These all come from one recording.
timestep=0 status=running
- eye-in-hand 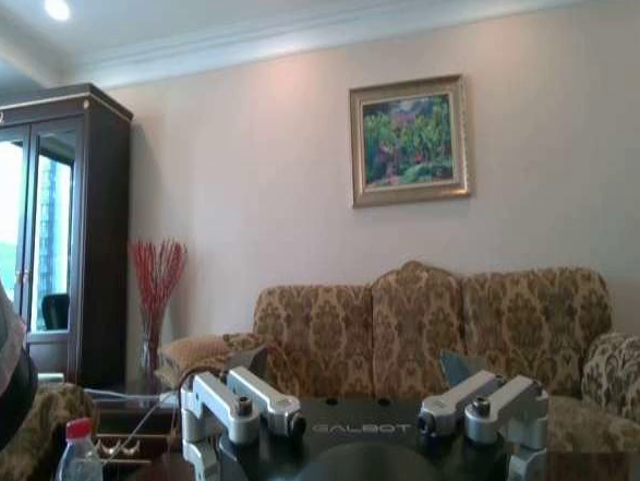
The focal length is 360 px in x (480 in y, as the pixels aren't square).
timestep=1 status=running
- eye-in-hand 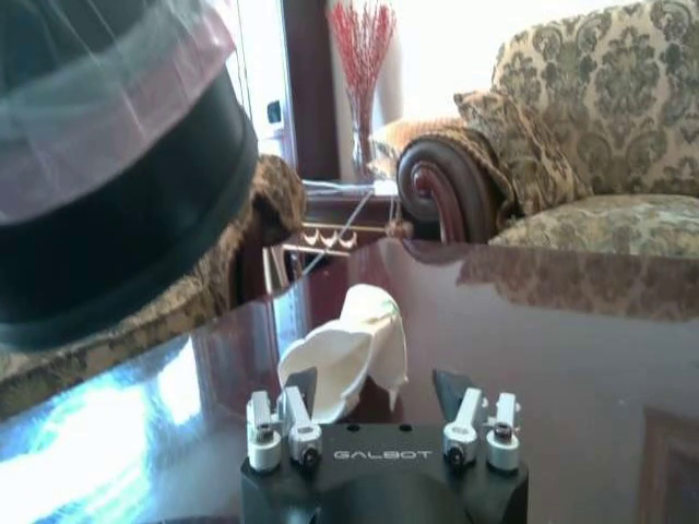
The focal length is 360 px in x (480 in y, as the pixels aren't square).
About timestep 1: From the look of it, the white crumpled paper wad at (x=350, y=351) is 0.26 m from the camera.
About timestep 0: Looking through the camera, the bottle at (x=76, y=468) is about 0.56 m away.
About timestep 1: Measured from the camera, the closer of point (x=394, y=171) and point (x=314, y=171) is point (x=394, y=171).
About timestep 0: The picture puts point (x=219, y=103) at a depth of 2.79 m.
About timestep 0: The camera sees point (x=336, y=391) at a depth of 2.02 m.
